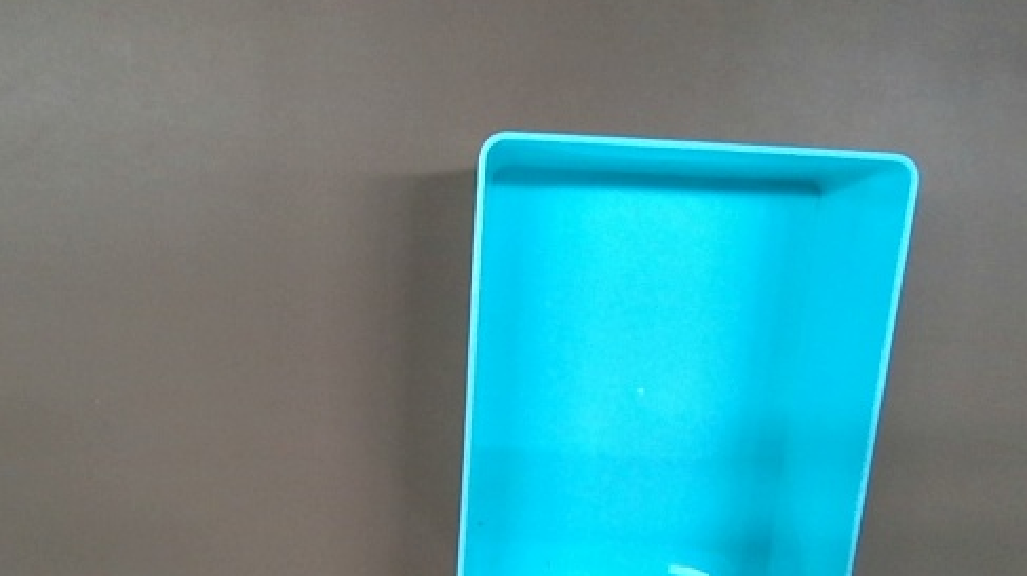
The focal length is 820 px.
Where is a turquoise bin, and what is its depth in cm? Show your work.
Pixel: (682, 309)
Edges: (468, 398), (876, 419)
Apparent span = sqrt((876 - 468)^2 + (419 - 398)^2) = 409 px
True span: about 26.2 cm
Depth = focal length * true span / apparent span = 820 * 26.2 / 409 = 52.5 cm
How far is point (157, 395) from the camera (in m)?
0.585
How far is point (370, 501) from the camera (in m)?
0.601
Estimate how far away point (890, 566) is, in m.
0.609
